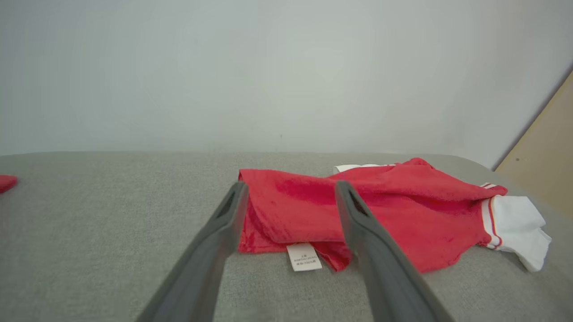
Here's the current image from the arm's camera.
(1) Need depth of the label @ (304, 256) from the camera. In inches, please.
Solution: About 7.9 in
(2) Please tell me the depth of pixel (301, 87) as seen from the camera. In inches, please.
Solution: About 23.6 in
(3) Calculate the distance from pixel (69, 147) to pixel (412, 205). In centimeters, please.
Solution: About 70.7 cm
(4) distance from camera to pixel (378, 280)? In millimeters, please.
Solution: About 62 mm
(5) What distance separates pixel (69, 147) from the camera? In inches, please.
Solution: About 19.8 in
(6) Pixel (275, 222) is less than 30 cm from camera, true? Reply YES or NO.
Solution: YES
